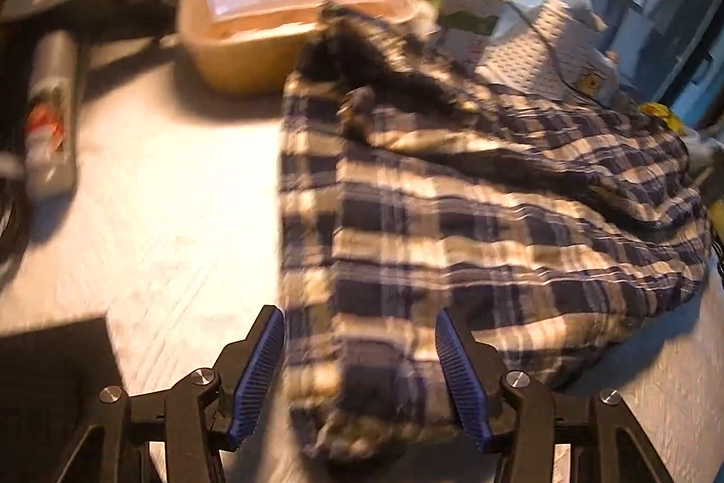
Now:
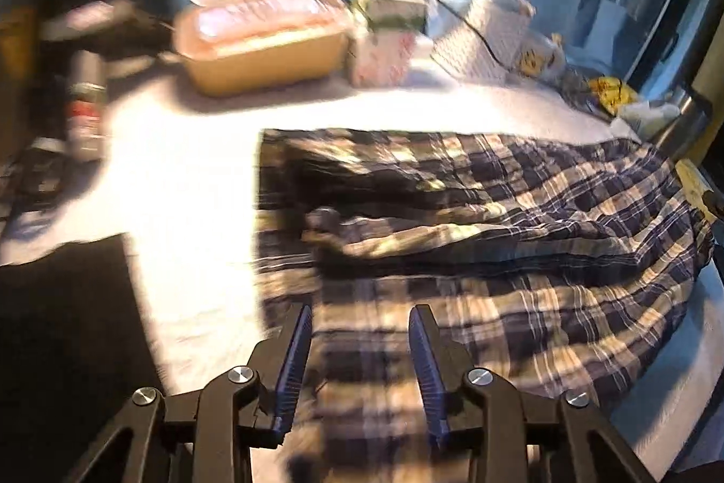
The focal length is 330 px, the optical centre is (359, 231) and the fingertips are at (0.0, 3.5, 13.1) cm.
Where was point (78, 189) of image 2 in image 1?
[40, 236]
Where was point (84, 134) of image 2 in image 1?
[46, 152]
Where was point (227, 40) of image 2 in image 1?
[251, 21]
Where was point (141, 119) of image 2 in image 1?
[130, 126]
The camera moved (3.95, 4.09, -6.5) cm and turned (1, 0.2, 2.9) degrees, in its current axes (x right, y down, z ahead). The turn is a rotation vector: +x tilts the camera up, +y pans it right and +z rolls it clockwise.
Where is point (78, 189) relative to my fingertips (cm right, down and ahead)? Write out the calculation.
In image 1: (40, 236)
Lens distortion: too large to triangulate
Estimated depth ~ 18.0 cm
Right of the camera ~ -21.3 cm
Down from the camera ~ -3.2 cm
Offset = (right, down, depth) - fingertips = (-21.3, -3.2, 18.0) - (0.0, 3.5, 13.1) = (-21.3, -6.7, 4.9) cm
Between the fingers? no
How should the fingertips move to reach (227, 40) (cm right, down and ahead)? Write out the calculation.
In image 1: (251, 21)
Lens distortion: too large to triangulate
Estimated depth ~ 23.4 cm
Right of the camera ~ -11.4 cm
Down from the camera ~ -16.4 cm
Offset = (right, down, depth) - fingertips = (-11.4, -16.4, 23.4) - (0.0, 3.5, 13.1) = (-11.4, -19.9, 10.3) cm
Between the fingers? no
